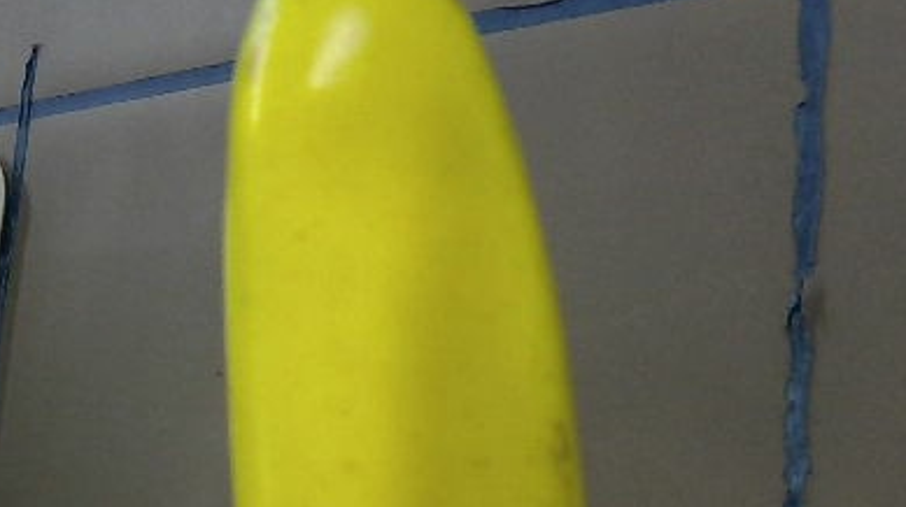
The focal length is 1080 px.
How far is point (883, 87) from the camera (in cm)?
33.0
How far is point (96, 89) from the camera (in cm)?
55.1
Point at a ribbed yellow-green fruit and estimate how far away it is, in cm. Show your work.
Pixel: (406, 447)
Edge pixels: (231, 419), (572, 397)
Size in the image = √((572 - 231)² + (419 - 397)²) = 342 px
True size ≈ 3.9 cm
Distance from the camera = focal length · true size / size in the image = 1080 · 3.9 / 342 = 12.3 cm
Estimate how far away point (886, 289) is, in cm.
32.2
